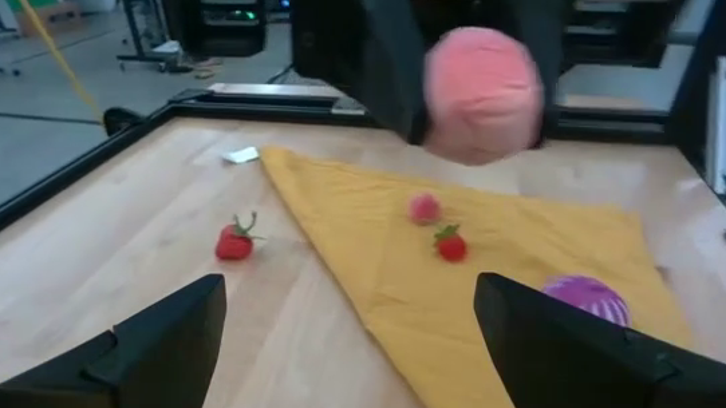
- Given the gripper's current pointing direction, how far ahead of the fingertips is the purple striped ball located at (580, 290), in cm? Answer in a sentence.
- The axial distance from the jaws to the purple striped ball located at (580, 290) is 15.5 cm.
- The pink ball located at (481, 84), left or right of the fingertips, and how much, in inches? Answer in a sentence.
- The lateral shift required before the jaws line up with the pink ball located at (481, 84) is 1.0 in right.
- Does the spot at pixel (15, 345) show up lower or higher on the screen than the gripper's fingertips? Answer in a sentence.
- In the 2D image, the spot at pixel (15, 345) appears lower than the gripper's fingertips.
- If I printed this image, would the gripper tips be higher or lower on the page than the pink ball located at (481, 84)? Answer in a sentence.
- The gripper tips are lower in the image.
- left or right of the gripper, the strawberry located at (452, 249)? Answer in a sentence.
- Relative to the gripper, the strawberry located at (452, 249) is on the right.
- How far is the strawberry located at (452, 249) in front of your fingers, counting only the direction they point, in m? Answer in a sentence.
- In the pointing direction, the distance still to close between the jaws and the strawberry located at (452, 249) is 0.248 m.
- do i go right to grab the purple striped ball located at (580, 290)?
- Yes.
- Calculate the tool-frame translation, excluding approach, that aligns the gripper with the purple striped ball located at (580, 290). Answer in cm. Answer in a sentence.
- In the gripper's frame, pointing the fingers straight at the purple striped ball located at (580, 290) calls for a shift of 16.5 cm right and 8.6 cm down.
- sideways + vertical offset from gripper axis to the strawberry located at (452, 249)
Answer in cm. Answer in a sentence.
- The alignment correction needed for the strawberry located at (452, 249) in the tool frame is 10.8 cm right and 9.7 cm down.
